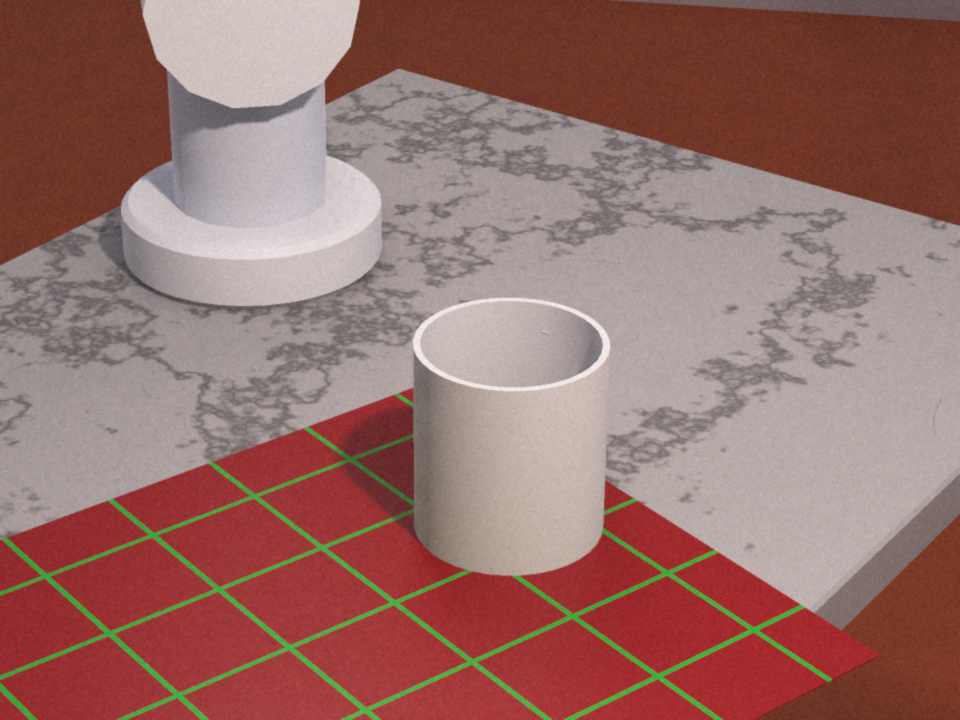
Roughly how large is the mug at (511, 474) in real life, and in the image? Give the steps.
True span ≈ 12.4 cm
Edge pixels: (511, 298), (511, 574)
Apparent span = 574 − 298 = 276 px
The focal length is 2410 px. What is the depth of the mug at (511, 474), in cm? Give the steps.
Depth = focal length × true span / apparent span = 2410 × 12.4 / 276 = 108.3 cm
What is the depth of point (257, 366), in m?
1.212
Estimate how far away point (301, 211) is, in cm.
128.1
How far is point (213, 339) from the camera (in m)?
1.236
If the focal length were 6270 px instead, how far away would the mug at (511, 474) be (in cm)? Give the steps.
Depth = focal length × true span / apparent span = 6270 × 12.4 / 276 = 281.7 cm
